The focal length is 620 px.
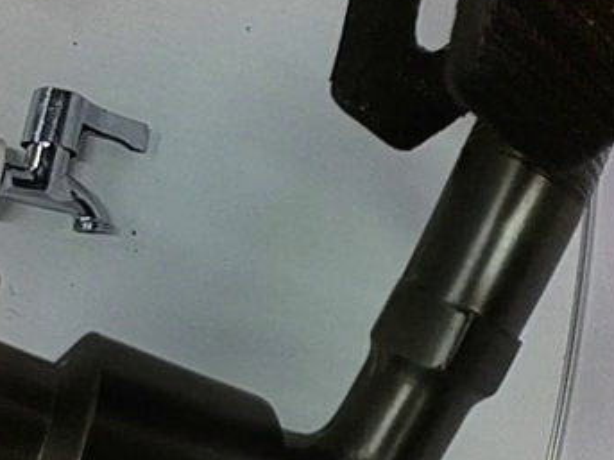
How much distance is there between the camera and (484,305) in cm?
7.6

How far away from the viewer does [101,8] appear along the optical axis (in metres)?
0.32

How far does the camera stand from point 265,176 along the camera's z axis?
14.62 inches

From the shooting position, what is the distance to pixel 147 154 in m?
0.33

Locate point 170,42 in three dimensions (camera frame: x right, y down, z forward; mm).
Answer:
(-79, -111, 345)

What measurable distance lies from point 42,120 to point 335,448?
256 mm

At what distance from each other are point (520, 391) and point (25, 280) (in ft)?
1.29

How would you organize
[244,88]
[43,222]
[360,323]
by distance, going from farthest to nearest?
1. [360,323]
2. [244,88]
3. [43,222]

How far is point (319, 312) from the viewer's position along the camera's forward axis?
0.38 metres

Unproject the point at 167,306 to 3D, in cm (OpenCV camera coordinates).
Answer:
(-7.6, 4.2, 32.8)

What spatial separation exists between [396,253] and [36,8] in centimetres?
27.8

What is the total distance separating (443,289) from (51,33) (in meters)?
0.30

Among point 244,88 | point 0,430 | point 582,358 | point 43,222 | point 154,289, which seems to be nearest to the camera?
point 0,430

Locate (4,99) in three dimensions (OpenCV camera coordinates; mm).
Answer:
(-156, -70, 290)

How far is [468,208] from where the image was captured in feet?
0.26

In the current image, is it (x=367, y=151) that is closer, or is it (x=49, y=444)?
(x=49, y=444)

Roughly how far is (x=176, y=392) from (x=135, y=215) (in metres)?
0.27

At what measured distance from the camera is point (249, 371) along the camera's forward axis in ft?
1.16

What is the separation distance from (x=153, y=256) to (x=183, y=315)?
0.04 meters

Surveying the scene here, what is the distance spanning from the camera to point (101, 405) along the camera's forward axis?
62mm

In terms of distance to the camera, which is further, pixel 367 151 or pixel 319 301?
pixel 367 151

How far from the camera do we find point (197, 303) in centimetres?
33.9

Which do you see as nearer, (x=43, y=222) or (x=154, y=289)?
(x=43, y=222)
